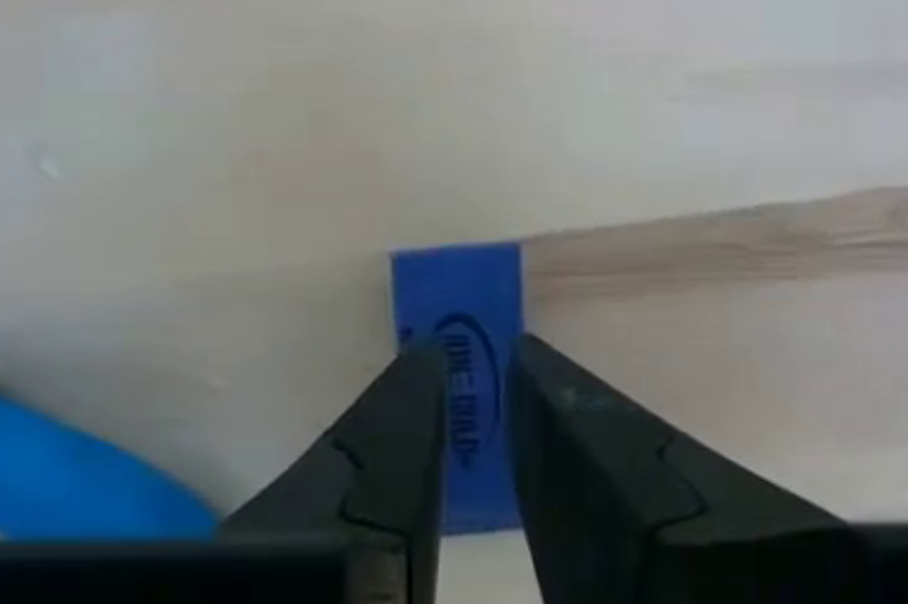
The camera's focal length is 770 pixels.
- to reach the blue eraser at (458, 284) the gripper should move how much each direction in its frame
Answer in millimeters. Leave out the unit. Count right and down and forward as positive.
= -4, -10, +10
